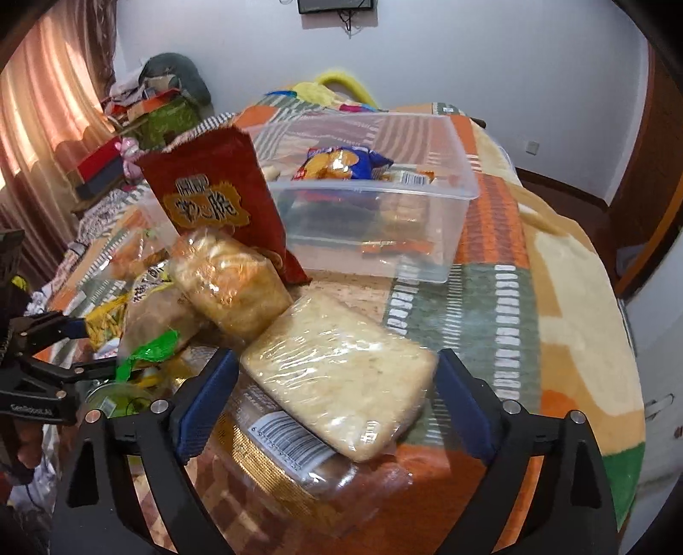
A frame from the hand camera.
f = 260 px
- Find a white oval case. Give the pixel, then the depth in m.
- not in this picture
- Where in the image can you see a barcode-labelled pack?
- [290, 444]
